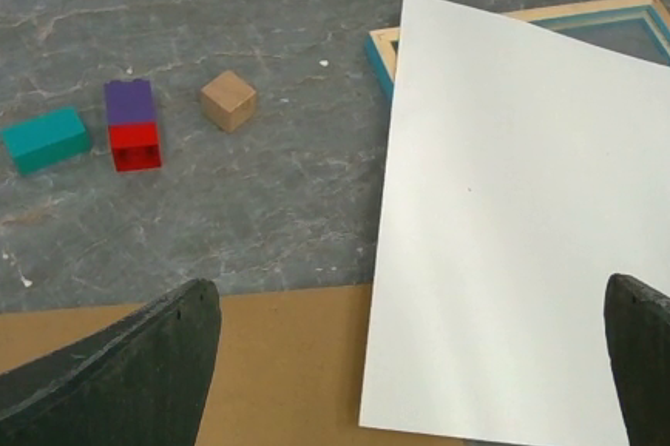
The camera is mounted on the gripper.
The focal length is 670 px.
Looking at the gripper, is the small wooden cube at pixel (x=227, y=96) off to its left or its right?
Should be left.
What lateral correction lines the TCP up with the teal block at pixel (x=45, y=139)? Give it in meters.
Something like 0.253 meters to the left.
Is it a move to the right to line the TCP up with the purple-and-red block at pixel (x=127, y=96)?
No
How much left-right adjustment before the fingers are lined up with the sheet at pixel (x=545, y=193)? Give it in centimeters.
11.3 centimeters to the right or so.
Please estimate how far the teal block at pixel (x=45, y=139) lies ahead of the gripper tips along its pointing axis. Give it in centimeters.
Around 24.9 centimeters to go.
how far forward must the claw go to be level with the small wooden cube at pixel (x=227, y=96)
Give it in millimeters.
The small wooden cube at pixel (x=227, y=96): 308 millimeters.
